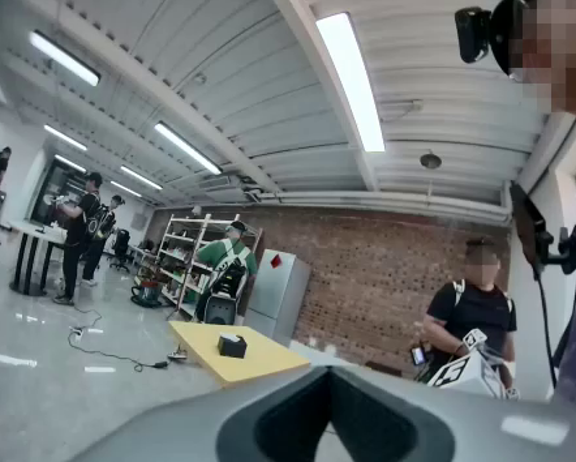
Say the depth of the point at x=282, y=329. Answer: Approximately 2330mm
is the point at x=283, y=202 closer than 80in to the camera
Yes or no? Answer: No
